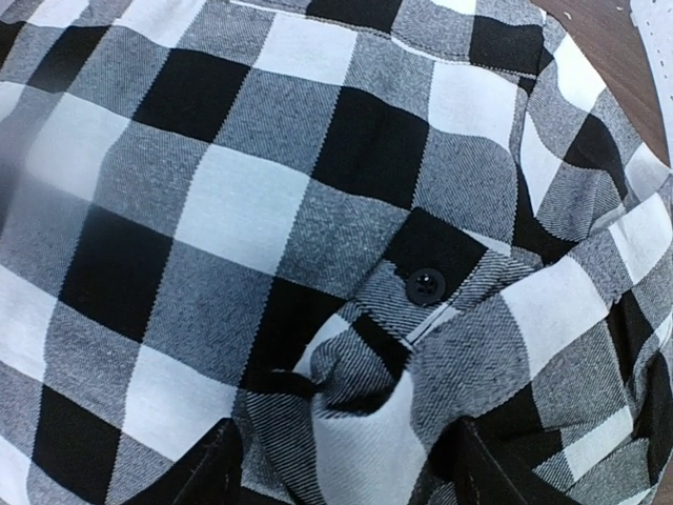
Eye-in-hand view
The distance from the camera to point (455, 186) is 12.8 centimeters.
Point (338, 310) and the cuff at (421, 290) sit about 2.6 centimeters from each other.
The camera is separated from point (106, 124) by 11.8 centimeters.
The z-distance from the camera to the cuff at (421, 290) is 10.4 centimeters.
Point (92, 303) lies at roughly 10.9 centimeters from the camera.
The z-distance from the camera to point (292, 301) is 11.8 centimeters.
Judging by eye, point (162, 399) is 10.8 centimeters from the camera.
